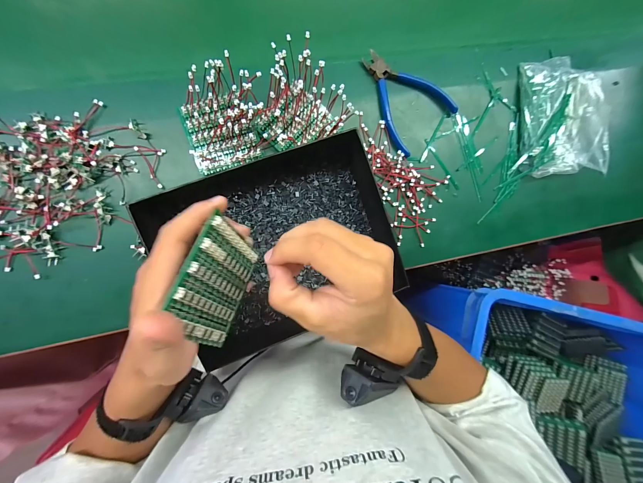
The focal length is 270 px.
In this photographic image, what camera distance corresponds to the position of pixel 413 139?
392mm

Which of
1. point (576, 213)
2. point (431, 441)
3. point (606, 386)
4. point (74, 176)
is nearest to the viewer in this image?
point (431, 441)

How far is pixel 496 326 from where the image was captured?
666mm

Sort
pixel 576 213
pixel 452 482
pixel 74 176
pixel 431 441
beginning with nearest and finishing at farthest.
pixel 452 482, pixel 431 441, pixel 74 176, pixel 576 213

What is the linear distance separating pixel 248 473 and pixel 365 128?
0.386 m

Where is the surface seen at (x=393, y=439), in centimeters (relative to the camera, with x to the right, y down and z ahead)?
(5.8, 15.8, 21.6)

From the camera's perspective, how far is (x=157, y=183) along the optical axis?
1.096 feet

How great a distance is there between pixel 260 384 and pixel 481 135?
0.455 m

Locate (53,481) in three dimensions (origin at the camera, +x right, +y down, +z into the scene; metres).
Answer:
(-0.213, 0.190, 0.216)

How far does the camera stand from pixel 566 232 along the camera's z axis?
0.445 m

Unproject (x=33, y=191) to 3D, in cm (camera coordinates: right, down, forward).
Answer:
(-33.2, -5.8, 31.3)

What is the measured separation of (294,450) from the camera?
0.207m

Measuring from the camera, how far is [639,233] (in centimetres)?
77.1

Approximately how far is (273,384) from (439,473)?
164mm

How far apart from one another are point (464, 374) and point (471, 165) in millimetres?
288

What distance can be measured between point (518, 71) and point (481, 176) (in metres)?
0.175

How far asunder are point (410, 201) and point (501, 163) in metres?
0.165

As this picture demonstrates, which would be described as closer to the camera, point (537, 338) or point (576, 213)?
point (576, 213)

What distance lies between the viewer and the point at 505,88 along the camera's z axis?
0.420m

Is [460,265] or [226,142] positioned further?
[460,265]

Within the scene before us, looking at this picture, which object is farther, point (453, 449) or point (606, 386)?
point (606, 386)

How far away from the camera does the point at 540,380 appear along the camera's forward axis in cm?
57.7

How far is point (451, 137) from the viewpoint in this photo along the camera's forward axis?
400 millimetres
